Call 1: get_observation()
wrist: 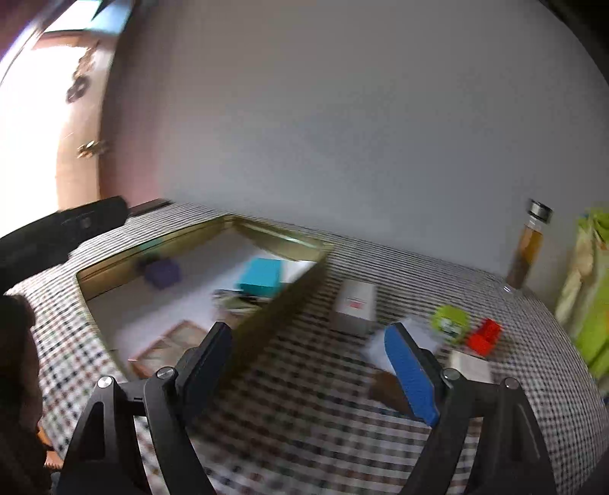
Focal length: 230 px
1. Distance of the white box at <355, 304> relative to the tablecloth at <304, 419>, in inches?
5 inches
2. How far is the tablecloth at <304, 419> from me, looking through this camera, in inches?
6 inches
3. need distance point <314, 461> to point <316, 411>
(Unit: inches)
2 inches
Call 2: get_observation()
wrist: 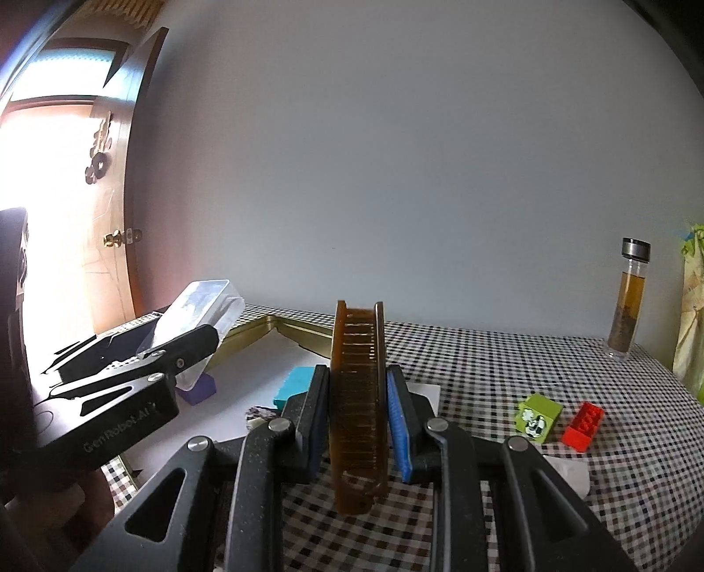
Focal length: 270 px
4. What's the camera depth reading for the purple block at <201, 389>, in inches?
10 inches
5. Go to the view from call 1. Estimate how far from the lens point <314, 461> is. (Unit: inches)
5 inches
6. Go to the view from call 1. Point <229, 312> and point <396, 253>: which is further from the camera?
point <396, 253>
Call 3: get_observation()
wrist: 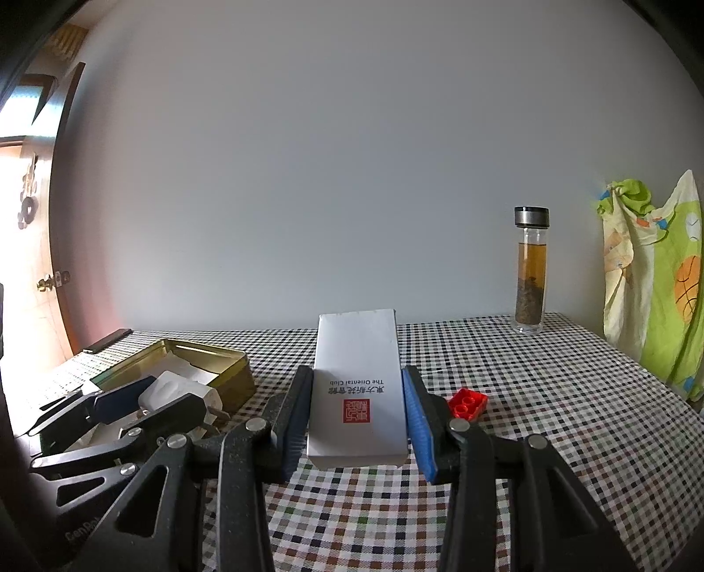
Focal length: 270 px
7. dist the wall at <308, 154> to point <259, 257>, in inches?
9 inches
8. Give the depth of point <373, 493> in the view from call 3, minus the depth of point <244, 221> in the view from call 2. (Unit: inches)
-18 inches
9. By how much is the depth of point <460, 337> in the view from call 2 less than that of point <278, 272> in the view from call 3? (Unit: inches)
3 inches
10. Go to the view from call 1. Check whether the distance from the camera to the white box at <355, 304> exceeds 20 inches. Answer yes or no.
no
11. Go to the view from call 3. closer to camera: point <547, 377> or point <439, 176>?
point <547, 377>
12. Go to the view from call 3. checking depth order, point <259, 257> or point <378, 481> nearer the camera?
point <378, 481>
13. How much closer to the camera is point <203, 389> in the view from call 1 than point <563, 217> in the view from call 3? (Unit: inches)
14 inches
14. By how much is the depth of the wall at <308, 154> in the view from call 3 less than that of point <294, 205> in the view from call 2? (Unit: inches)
4 inches
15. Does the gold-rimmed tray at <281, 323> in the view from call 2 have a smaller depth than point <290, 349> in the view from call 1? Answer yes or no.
no
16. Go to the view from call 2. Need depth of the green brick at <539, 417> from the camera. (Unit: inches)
8 inches
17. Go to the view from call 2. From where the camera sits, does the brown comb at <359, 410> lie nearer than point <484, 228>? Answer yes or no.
yes
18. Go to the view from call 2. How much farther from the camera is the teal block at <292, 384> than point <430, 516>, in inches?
4 inches
